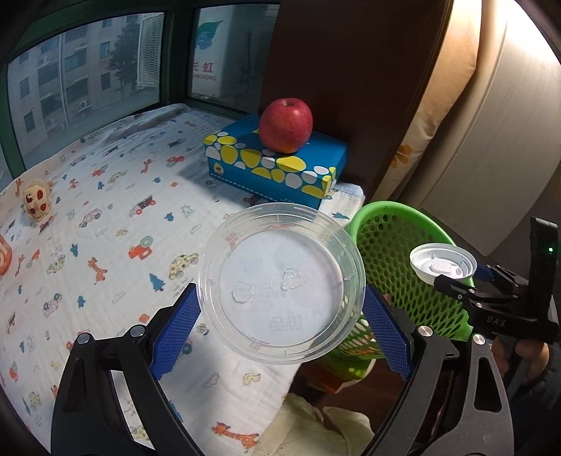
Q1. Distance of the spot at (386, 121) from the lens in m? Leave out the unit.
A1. 0.328

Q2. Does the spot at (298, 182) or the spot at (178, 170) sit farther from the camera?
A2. spot at (178, 170)

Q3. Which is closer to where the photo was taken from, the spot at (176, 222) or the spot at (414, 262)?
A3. spot at (414, 262)

